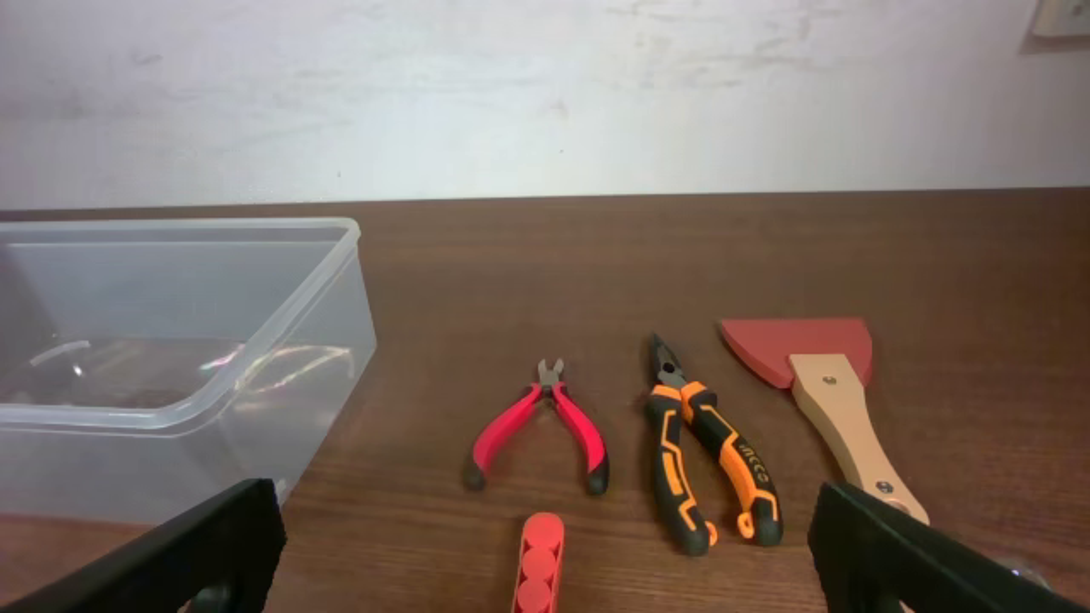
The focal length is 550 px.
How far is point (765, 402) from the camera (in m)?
0.336
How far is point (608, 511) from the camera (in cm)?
28.2
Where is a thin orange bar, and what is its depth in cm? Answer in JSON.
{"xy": [542, 562], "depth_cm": 23.9}
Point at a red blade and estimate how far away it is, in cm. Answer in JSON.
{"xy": [763, 343], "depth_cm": 36.6}
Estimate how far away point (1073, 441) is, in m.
0.294
